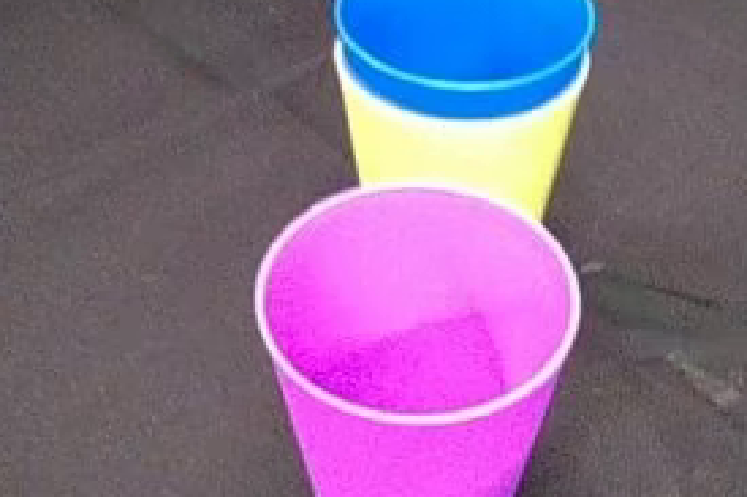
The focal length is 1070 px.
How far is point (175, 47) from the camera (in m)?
0.416
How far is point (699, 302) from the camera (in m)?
0.318
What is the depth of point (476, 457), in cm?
20.1
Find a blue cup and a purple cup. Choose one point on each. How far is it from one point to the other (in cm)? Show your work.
Blue cup: pixel (457, 28), depth: about 29.6 cm
Purple cup: pixel (416, 305), depth: about 25.4 cm
Difference in the image plane: about 7.4 cm
Depth difference = 29.6 - 25.4 = 4.2 cm
Total distance = sqrt(difference in the image plane^2 + depth difference^2) = sqrt(7.4^2 + 4.2^2) = 8.5 cm
